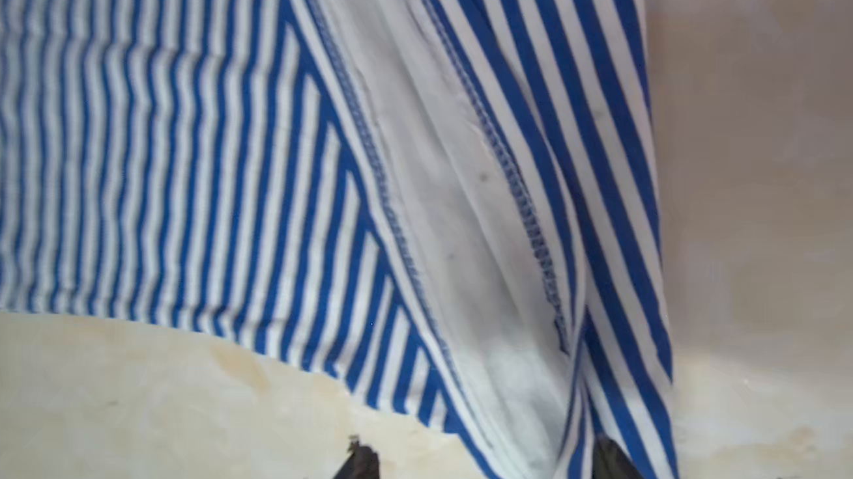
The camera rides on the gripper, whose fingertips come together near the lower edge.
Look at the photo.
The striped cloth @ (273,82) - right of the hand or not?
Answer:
no
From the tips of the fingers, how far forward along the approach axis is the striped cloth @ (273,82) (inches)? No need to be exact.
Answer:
3 in forward.
